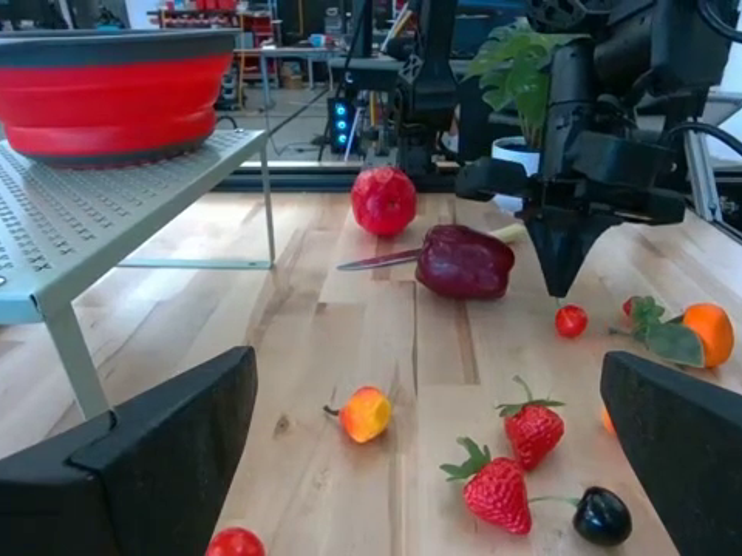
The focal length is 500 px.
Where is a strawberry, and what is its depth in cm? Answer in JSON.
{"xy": [496, 502], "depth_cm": 23.6}
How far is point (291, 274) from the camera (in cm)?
50.1
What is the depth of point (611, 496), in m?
0.235
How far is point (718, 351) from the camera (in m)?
0.347
